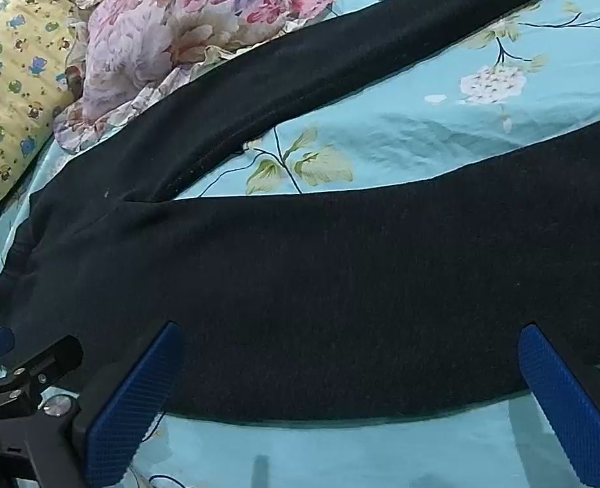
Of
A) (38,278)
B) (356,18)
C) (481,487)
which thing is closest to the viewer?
(481,487)

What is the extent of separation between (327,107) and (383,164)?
9.1cm

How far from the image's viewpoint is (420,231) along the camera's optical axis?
0.594ft

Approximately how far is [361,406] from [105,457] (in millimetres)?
111

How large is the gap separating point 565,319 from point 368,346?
0.081 m

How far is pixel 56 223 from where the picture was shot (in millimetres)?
407

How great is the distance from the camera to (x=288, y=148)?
0.918 feet

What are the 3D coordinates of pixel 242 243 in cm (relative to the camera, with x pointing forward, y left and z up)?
(23.9, 3.4, 0.0)

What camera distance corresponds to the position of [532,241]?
0.143 m

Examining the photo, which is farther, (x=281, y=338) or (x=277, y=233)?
(x=277, y=233)

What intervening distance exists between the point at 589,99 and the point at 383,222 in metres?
0.136

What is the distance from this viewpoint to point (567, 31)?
0.201 m

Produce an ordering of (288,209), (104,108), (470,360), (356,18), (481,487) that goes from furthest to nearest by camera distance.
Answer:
(104,108), (356,18), (288,209), (470,360), (481,487)

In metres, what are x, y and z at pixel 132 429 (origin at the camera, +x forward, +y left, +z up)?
(0.082, 0.041, -0.044)

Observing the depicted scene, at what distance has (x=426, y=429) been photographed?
5.38 inches

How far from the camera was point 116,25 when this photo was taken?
1.581 feet

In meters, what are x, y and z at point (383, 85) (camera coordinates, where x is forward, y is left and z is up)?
(0.279, -0.061, 0.118)

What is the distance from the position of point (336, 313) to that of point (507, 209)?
90 millimetres

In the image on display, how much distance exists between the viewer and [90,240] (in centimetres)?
34.2

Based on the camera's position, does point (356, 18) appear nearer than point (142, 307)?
No

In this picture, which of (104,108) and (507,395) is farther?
(104,108)

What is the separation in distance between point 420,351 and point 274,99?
0.772 feet

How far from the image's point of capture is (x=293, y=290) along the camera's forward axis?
202 millimetres
